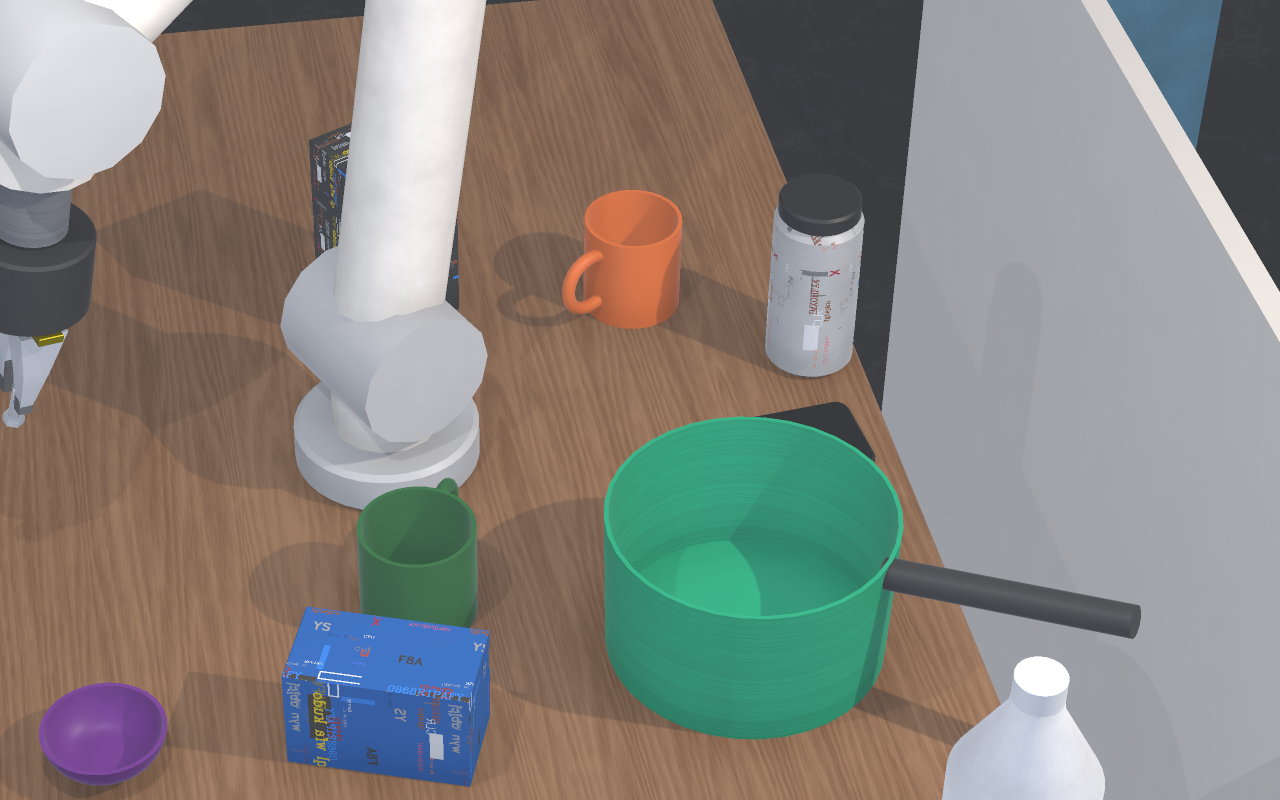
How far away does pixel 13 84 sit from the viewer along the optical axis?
171.1 cm

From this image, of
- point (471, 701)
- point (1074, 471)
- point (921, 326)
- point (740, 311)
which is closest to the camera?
point (471, 701)

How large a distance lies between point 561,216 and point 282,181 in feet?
0.767

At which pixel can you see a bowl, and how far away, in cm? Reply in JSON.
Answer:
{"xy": [103, 733], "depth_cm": 197.2}

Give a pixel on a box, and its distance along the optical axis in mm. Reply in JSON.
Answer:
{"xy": [387, 696], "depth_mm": 1906}

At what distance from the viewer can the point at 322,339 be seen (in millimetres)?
2098

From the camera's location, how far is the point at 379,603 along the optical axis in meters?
2.028

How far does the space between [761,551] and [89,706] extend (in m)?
0.484

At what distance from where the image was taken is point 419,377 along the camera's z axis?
2090mm

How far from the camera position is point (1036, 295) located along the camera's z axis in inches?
99.91

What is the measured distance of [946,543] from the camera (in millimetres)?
2908

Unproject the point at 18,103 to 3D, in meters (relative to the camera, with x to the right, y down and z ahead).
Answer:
(-0.357, -0.171, 1.715)

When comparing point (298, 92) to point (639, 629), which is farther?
point (298, 92)

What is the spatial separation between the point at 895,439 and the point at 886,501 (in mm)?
1040

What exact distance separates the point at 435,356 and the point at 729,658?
320mm

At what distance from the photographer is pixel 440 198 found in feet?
6.657

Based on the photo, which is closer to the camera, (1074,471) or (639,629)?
(639,629)

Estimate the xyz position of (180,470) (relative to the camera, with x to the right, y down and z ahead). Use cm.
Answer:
(-33.6, 5.2, 217.9)

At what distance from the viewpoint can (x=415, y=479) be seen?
2.132m
